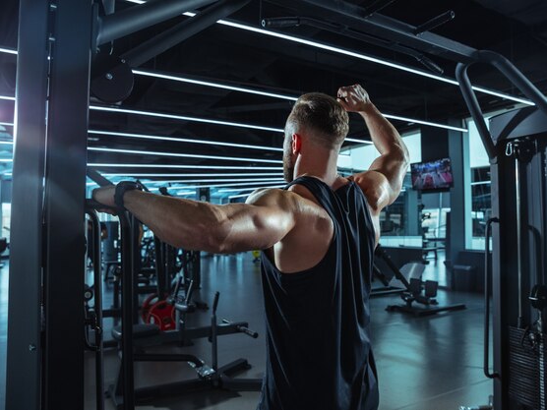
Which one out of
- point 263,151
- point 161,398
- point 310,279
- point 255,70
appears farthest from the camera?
point 263,151

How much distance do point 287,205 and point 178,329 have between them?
10.9ft

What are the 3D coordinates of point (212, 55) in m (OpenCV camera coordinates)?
(-0.68, -1.69, 4.78)

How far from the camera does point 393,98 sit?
6.96 metres

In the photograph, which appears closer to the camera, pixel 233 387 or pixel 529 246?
pixel 529 246

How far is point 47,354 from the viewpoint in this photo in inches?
31.5

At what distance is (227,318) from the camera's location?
513cm

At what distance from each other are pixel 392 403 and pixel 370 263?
6.58 ft

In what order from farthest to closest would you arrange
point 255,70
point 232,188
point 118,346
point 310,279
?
point 232,188 > point 255,70 > point 118,346 > point 310,279

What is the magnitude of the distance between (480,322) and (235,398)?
3272mm

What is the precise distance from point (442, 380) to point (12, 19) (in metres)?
4.84

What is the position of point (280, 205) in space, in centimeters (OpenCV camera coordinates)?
(1, 0, 83)

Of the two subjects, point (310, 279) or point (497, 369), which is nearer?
point (310, 279)

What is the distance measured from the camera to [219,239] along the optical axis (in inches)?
27.7

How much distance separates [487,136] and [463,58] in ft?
1.88

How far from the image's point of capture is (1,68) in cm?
463

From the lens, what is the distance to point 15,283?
851 millimetres

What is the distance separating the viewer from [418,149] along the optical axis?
9757mm

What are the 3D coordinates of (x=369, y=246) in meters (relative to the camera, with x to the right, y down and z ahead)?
(0.24, 0.11, 1.08)

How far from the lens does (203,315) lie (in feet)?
18.2

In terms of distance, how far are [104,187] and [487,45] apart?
18.7 feet

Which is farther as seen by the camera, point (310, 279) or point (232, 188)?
point (232, 188)

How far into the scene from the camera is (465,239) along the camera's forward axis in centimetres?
714
